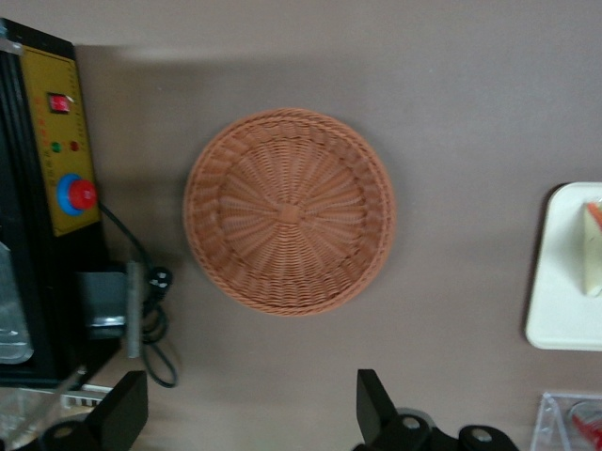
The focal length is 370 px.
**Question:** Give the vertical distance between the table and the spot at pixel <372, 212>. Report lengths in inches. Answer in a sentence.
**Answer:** The spot at pixel <372, 212> is 1.2 inches above the table.

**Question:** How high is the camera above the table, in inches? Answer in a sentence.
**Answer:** The camera is 21.3 inches above the table.

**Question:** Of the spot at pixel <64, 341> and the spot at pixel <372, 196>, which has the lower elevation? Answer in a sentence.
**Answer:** Of the spot at pixel <64, 341> and the spot at pixel <372, 196>, the spot at pixel <372, 196> is lower.

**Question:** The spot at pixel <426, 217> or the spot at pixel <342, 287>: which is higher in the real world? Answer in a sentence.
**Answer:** Of the spot at pixel <426, 217> and the spot at pixel <342, 287>, the spot at pixel <342, 287> is higher.

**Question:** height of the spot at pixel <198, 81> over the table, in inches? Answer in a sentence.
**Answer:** Measured up from the table, the spot at pixel <198, 81> is at 0.0 inches.

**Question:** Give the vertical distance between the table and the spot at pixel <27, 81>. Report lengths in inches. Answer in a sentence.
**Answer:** The spot at pixel <27, 81> is 4.5 inches above the table.

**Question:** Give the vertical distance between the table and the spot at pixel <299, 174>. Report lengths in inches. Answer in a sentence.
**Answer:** Relative to the table, the height of the spot at pixel <299, 174> is 0.6 inches.

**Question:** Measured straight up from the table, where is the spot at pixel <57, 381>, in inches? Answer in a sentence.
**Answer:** Measured up from the table, the spot at pixel <57, 381> is at 5.2 inches.

